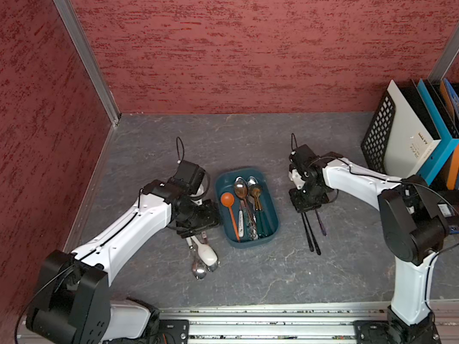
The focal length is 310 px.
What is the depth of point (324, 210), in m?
0.977
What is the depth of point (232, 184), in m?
1.016
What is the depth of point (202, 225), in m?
0.750
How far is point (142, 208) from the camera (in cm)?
55.6
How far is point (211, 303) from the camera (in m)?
0.805
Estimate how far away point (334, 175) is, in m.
0.680
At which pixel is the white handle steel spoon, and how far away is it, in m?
(241, 188), 0.991 m
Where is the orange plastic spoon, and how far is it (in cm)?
(228, 200), 98.3 cm
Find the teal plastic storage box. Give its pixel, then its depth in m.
(225, 180), 0.965 m
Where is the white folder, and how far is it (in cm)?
(410, 138), 82.9 cm
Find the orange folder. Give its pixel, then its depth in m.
(452, 185), 0.933 m
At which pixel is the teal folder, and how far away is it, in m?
(448, 140), 0.767 m
